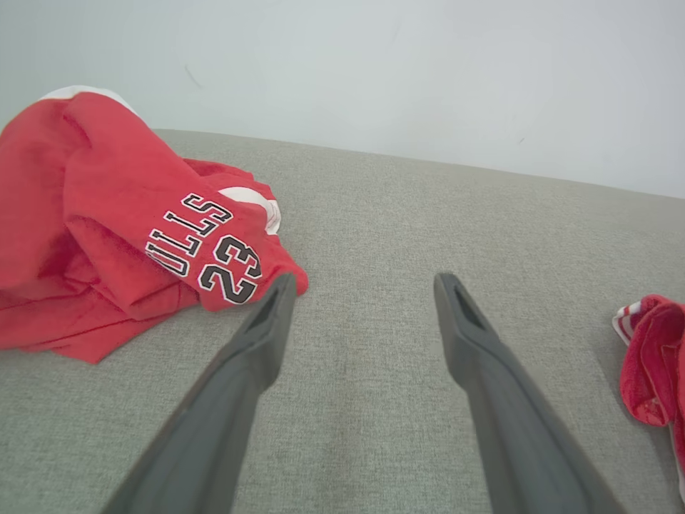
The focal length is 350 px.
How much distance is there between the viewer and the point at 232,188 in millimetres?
261

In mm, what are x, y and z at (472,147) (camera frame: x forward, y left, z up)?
(619, -235, 200)

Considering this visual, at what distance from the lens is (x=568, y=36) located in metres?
0.50

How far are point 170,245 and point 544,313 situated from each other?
0.836 feet

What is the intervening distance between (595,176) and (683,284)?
0.44 metres

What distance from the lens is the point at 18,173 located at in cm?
18.0

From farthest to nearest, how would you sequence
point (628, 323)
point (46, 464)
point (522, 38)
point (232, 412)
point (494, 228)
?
point (522, 38) > point (494, 228) > point (628, 323) > point (46, 464) > point (232, 412)

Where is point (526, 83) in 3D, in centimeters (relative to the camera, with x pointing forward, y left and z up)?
(54.5, -30.3, 28.5)

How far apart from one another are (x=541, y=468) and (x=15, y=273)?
0.23m

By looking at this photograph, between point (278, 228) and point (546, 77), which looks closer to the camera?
point (278, 228)

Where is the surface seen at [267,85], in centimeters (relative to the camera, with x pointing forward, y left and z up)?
(55.8, 12.1, 27.8)

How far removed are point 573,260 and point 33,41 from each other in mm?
795

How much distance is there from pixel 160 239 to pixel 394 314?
149 millimetres

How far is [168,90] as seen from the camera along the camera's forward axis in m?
0.57

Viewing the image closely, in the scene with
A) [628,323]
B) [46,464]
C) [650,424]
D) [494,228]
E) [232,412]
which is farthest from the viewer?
[494,228]

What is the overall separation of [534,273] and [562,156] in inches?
18.64

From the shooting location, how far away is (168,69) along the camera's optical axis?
54.7cm

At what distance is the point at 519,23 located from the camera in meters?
0.49

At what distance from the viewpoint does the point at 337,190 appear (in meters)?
0.35

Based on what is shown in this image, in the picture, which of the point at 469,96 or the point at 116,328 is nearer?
the point at 116,328

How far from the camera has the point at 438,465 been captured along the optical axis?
182 mm

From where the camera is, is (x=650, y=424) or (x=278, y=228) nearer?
(x=650, y=424)

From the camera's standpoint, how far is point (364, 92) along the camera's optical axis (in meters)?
0.56
